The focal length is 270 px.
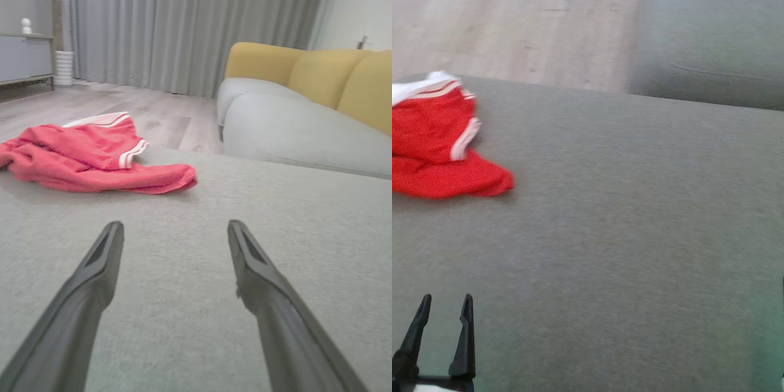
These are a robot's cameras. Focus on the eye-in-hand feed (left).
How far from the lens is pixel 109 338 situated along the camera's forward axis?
160 millimetres

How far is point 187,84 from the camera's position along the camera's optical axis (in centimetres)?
359.2

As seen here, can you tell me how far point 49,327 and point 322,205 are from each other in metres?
0.34

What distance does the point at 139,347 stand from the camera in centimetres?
15.8

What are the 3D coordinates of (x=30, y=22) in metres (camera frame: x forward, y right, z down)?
(2.468, -1.608, -1.695)

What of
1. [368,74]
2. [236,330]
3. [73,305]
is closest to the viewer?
[73,305]

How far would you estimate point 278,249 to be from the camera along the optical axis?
9.89 inches

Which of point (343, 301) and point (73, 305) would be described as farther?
point (343, 301)

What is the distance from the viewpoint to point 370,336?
18.8cm

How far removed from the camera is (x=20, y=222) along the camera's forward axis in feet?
0.78

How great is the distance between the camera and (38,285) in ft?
0.60

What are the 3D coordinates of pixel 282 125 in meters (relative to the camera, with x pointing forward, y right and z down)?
(0.845, 0.264, -0.215)

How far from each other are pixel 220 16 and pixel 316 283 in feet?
12.28

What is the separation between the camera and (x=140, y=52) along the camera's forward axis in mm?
3437

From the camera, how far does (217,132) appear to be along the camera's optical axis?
6.870 ft

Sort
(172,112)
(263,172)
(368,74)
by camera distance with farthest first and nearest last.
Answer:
(172,112) > (368,74) > (263,172)

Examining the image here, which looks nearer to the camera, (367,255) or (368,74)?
(367,255)

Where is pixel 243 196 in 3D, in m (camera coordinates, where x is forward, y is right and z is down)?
(0.329, 0.057, 0.001)

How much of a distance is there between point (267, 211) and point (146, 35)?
3.72m

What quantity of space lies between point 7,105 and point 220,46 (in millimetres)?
2547

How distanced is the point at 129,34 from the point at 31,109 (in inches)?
78.01

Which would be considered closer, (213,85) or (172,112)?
(172,112)

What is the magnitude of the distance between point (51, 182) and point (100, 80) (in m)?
3.83
